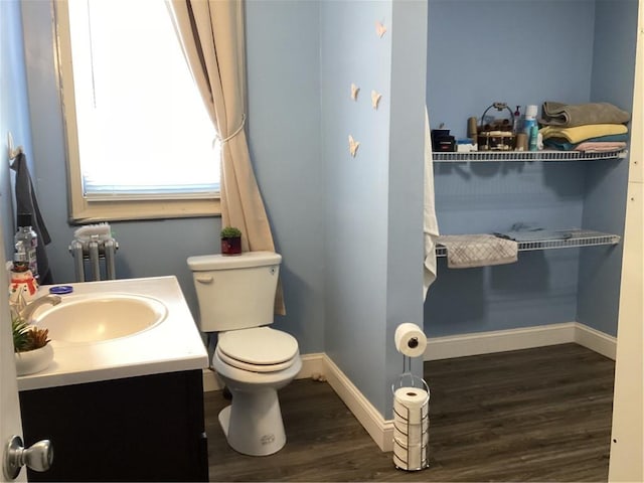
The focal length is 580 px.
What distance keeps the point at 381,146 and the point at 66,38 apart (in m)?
1.54

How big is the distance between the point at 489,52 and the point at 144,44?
6.45 feet

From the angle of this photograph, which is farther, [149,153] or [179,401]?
[149,153]

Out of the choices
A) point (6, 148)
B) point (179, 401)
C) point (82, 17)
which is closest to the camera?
point (179, 401)

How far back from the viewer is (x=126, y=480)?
1477 millimetres

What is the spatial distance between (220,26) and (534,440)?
8.00 feet

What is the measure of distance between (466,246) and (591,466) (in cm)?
122

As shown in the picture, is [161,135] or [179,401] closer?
[179,401]

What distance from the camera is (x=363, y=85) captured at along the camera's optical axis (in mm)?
2592

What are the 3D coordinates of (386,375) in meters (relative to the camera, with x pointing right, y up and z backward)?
(0.29, -0.59, -2.56)

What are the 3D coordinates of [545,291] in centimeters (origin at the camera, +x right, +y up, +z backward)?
(148, -33, -385)

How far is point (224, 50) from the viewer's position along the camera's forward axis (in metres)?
2.84

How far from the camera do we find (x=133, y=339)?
5.25ft

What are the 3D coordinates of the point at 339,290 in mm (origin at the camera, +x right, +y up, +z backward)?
(93, -258, -3070)

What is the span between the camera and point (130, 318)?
205cm

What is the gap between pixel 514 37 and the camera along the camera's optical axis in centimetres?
349

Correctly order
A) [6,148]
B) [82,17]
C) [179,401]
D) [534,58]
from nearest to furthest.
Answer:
1. [179,401]
2. [6,148]
3. [82,17]
4. [534,58]

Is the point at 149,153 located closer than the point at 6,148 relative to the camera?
No

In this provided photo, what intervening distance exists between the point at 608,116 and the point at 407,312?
1871 millimetres

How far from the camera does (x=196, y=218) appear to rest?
3039 millimetres

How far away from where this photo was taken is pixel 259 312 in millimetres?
2912

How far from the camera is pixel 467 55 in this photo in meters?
3.41

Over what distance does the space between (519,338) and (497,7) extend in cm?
207
